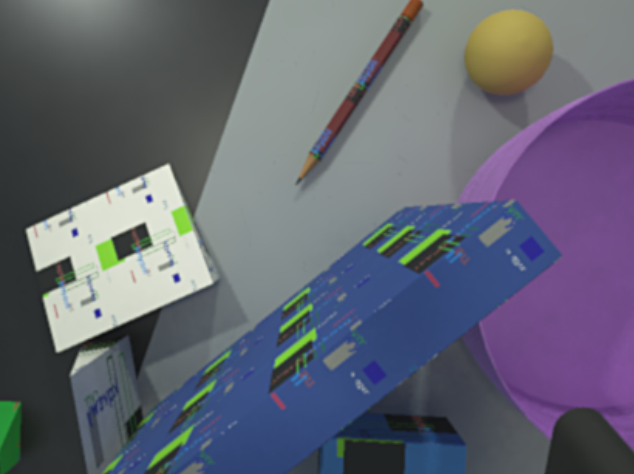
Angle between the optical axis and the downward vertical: 3 degrees
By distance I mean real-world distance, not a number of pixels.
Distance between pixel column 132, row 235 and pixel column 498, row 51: 10 inches
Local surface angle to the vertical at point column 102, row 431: 0 degrees
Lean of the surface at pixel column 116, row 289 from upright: 71 degrees
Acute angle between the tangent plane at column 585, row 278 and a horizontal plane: 0 degrees
